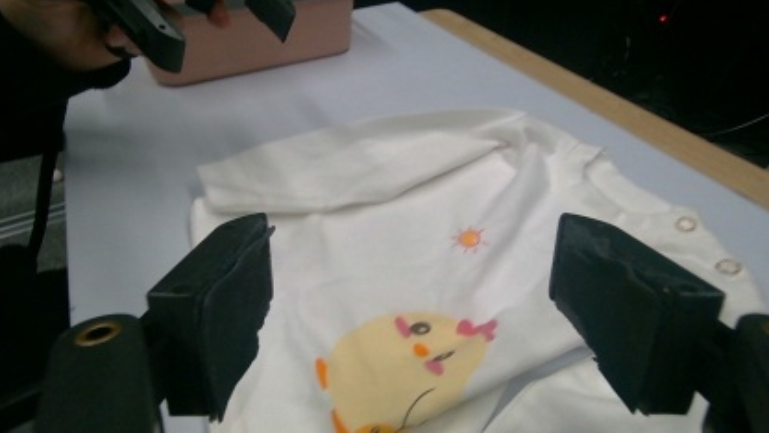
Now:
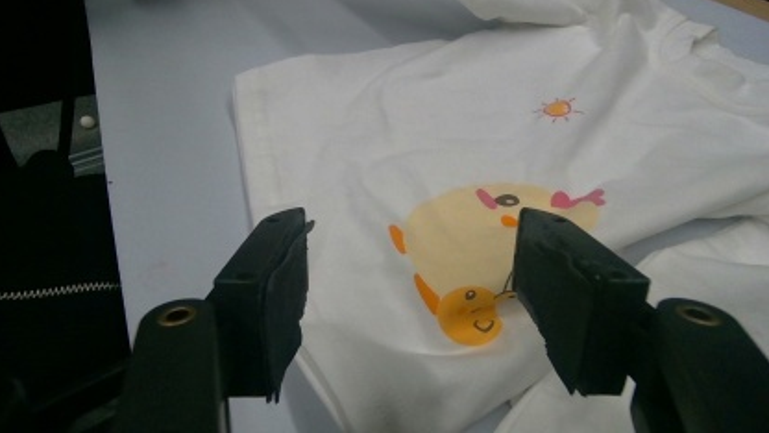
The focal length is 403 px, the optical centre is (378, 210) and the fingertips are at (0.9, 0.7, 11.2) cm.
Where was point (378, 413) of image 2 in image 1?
out of view
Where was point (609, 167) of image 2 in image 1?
[508, 294]
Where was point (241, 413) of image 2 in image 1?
out of view
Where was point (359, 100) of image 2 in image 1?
[303, 226]
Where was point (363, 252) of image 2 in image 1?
[291, 387]
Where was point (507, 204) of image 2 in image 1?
[420, 332]
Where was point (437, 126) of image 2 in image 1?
[367, 253]
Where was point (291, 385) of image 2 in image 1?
out of view
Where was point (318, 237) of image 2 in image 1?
[257, 369]
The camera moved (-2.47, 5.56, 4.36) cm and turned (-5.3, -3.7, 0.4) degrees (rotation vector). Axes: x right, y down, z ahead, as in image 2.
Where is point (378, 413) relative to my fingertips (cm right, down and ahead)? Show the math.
In image 1: out of view, so can't triangulate
Depth by eye ≈ 14.2 cm
Right of the camera = (x − centre x) × depth / focal length = (378 − 378) × 14.2 / 403 = 0.0 cm
Down from the camera = (y − centre y) × depth / focal length = (413 − 210) × 14.2 / 403 = 7.2 cm
From the fingertips = (right, down, depth) − fingertips = (0.0, 7.2, 14.2) − (0.9, 0.7, 11.2) = (-0.9, 6.5, 3.0) cm
Between the fingers? no
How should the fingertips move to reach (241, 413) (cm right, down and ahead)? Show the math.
In image 1: out of view, so can't triangulate
Depth by eye ≈ 14.2 cm
Right of the camera = (x − centre x) × depth / focal length = (241 − 378) × 14.2 / 403 = -4.8 cm
Down from the camera = (y − centre y) × depth / focal length = (413 − 210) × 14.2 / 403 = 7.2 cm
From the fingertips = (right, down, depth) − fingertips = (-4.8, 7.2, 14.2) − (0.9, 0.7, 11.2) = (-5.7, 6.5, 3.0) cm
Between the fingers? no
